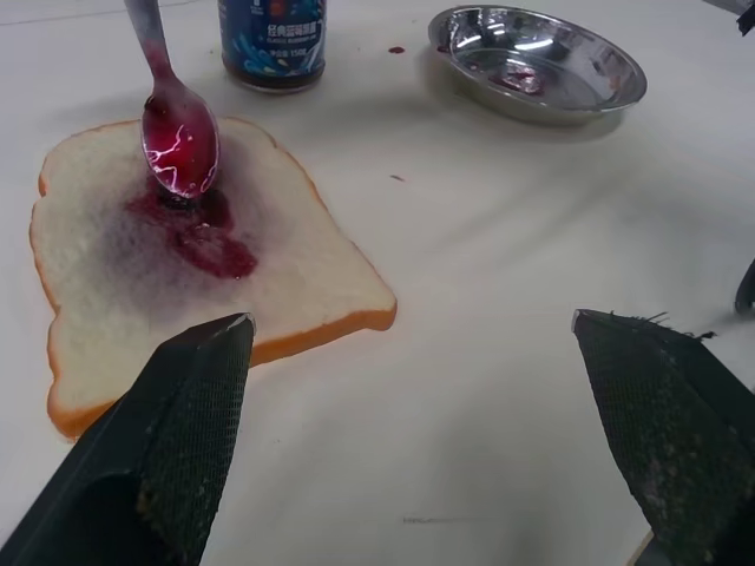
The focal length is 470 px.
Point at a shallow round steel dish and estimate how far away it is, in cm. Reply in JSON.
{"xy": [538, 67], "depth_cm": 33.6}
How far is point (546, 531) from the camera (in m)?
0.14
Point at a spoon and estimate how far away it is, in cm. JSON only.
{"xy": [179, 129], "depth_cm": 16.1}
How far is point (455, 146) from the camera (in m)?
0.26
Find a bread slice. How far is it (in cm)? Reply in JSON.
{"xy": [124, 294], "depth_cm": 15.2}
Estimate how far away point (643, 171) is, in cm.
27.4
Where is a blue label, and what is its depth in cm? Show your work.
Location: (274, 38)
Edges: (222, 38), (323, 38)
Size in the image = 323 - 222 = 101 px
Real size ≈ 5.5 cm
Distance from the camera = focal length · real size / size in the image = 470 · 5.5 / 101 = 25.6 cm
